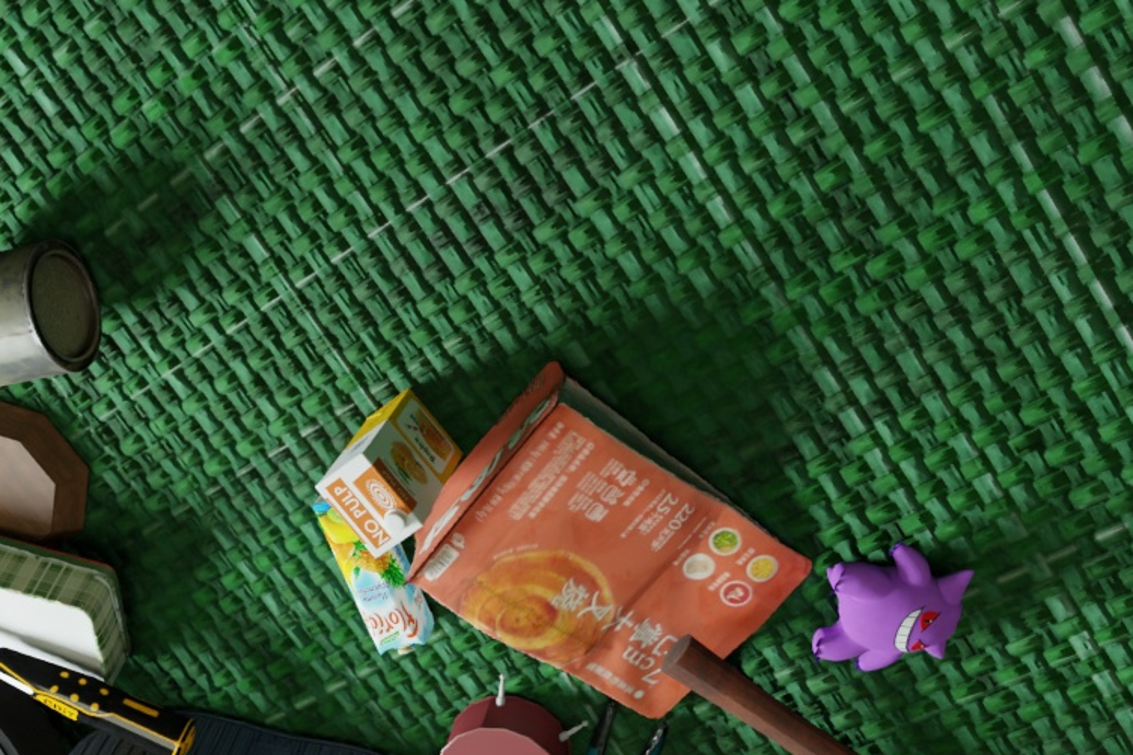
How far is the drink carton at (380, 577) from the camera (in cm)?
96.5
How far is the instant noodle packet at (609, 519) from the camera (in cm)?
90.6
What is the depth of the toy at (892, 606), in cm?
87.0
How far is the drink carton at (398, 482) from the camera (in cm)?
88.5
